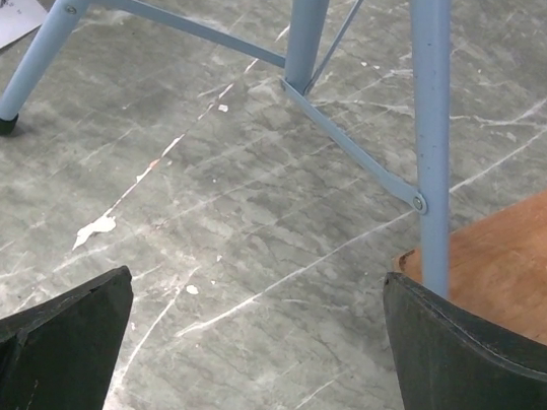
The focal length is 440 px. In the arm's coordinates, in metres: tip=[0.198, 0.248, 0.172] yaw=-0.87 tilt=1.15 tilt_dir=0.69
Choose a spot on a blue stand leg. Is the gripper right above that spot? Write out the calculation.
Blue stand leg: at (423, 18)
Spot straight below the gripper: (260, 316)
Offset right in the picture ~ 0.058 m
Offset up in the picture ~ 0.089 m
Picture right, in the arm's axes = (cos(yaw), sin(yaw)) = (cos(-0.87), sin(-0.87)) = (0.645, -0.764)
Picture up, in the arm's axes = (-sin(yaw), cos(yaw)) = (0.764, 0.645)
Move = offset right * picture right + offset up * picture up = 0.058 * (0.645, -0.764) + 0.089 * (0.764, 0.645) = (0.105, 0.013) m
New position = tip + move = (0.198, 0.248) + (0.105, 0.013) = (0.303, 0.261) m
Length of the move = sqrt(0.105**2 + 0.013**2) = 0.106 m
Lined up (within 0.02 m)? 0.106 >= 0.02, so no
